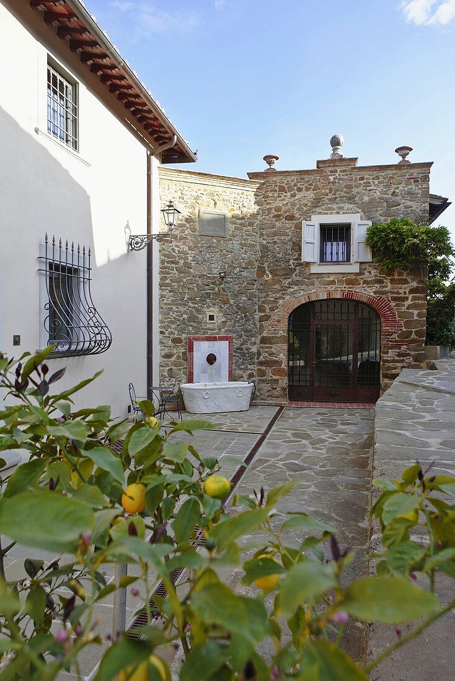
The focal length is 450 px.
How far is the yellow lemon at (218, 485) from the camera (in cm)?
77.9
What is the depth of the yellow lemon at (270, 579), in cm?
62.7
